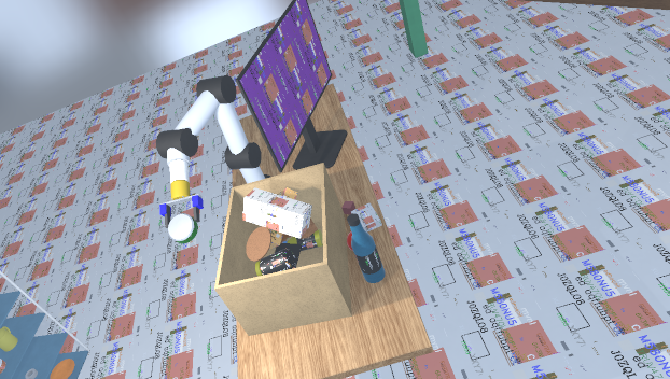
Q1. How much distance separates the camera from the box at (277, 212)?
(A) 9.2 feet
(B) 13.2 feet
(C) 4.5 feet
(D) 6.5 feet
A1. C

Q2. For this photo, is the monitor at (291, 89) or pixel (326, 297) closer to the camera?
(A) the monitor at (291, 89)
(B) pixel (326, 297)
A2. B

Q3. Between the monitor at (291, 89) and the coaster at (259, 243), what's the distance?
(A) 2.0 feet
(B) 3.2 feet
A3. A

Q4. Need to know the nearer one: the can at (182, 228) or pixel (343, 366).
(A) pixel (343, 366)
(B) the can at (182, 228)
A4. A

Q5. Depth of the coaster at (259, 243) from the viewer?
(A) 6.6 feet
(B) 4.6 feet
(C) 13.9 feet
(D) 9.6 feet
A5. B

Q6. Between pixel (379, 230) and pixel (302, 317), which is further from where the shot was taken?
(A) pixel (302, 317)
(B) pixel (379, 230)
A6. B

